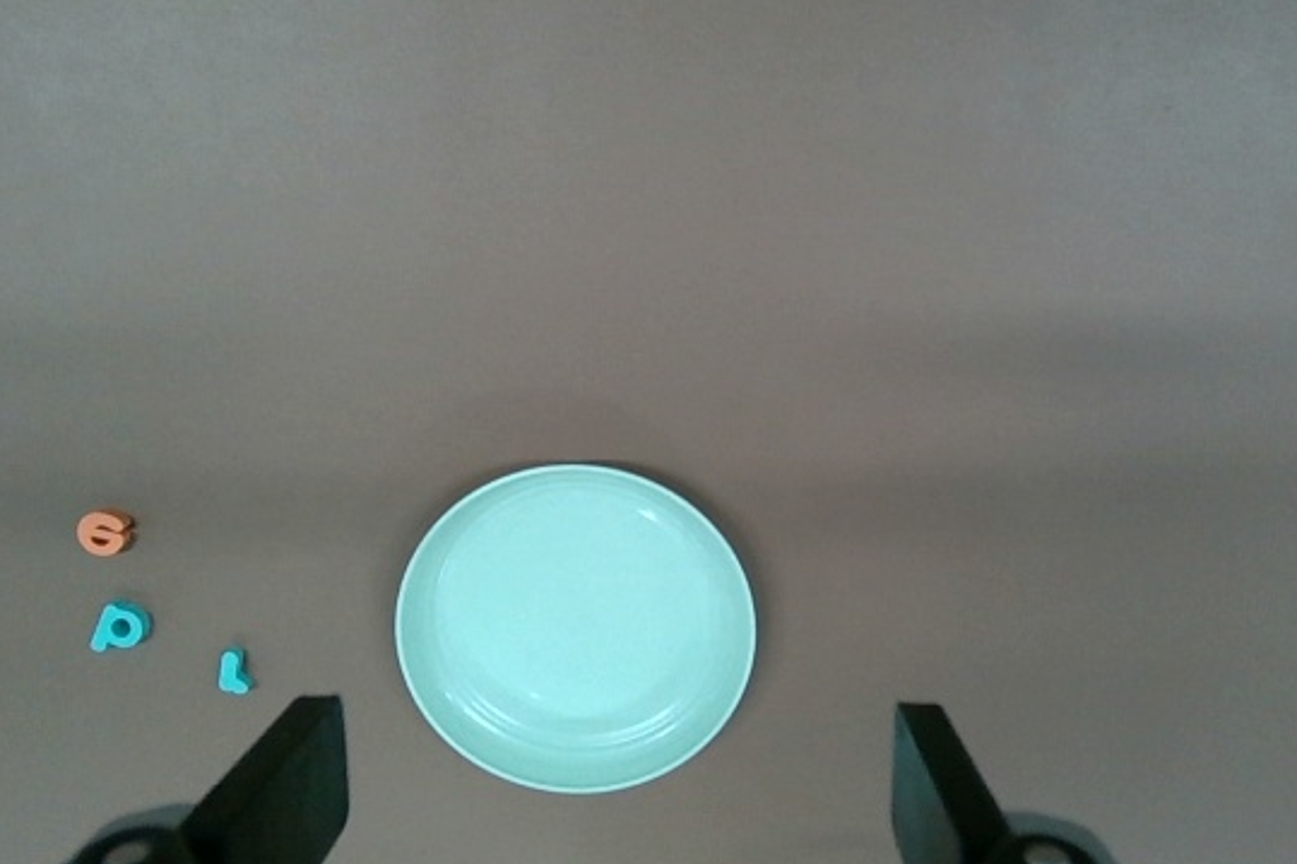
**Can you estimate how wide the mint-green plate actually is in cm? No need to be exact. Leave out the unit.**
20

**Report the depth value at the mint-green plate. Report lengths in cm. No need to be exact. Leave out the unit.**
53

